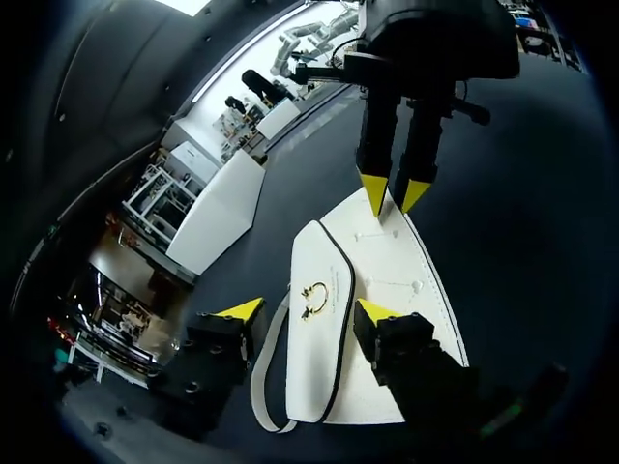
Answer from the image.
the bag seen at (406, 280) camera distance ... 4.8 in
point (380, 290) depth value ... 5.3 in
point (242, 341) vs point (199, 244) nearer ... point (242, 341)
